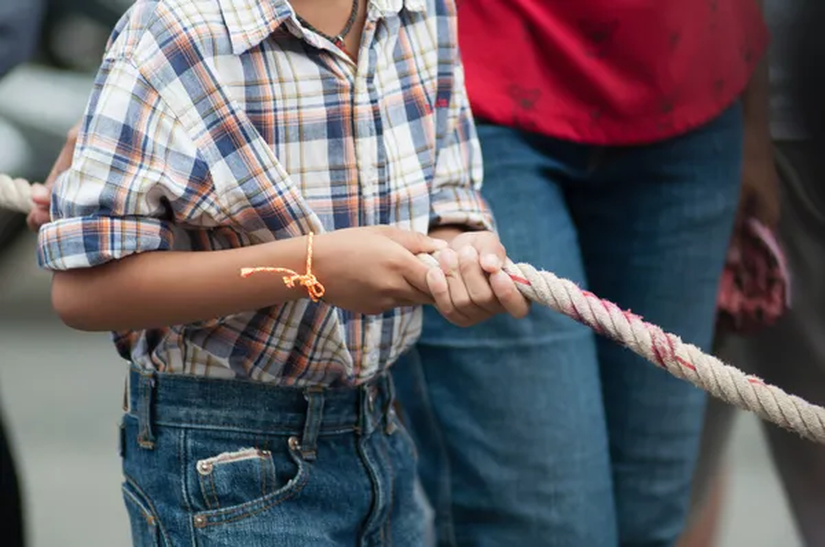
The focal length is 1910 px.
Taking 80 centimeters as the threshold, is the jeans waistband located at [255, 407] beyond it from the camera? yes
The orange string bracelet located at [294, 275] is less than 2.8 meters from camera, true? yes
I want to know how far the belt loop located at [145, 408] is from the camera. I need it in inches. It's roughly 61.8 inches from the lens.
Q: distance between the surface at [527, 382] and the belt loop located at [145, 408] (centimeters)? It's about 39.9 centimeters.
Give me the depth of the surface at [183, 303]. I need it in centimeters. I'd say 148.0 centimeters.
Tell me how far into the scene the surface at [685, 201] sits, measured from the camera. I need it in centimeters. That's 188.7 centimeters.
